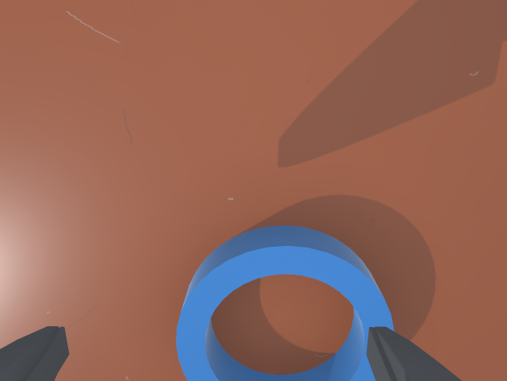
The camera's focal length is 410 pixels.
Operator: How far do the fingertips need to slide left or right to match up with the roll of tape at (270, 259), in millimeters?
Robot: right: 20
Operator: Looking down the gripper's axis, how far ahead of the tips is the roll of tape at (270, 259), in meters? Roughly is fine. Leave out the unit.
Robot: 0.05
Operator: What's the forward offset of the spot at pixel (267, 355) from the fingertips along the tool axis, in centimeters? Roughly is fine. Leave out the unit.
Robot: 7
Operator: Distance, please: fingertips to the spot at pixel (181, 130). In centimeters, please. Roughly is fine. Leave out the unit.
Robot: 10
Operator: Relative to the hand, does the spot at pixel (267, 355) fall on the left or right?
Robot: right
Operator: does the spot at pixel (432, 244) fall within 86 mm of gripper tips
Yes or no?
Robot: no
